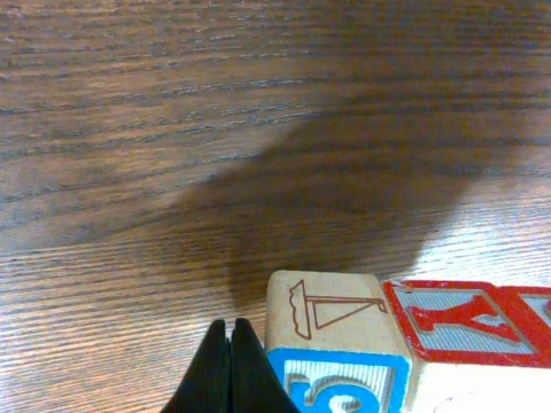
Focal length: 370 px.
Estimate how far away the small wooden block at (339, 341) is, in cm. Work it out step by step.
Physical size ≈ 3.0 cm
Edge pixels: (265, 341), (404, 341)
Size in the image = 404 − 265 = 139 px
Distance = focal length × physical size / size in the image = 370 × 3.0 / 139 = 8.0 cm
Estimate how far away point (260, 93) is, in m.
0.088
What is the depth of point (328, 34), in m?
0.088
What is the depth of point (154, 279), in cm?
9.7
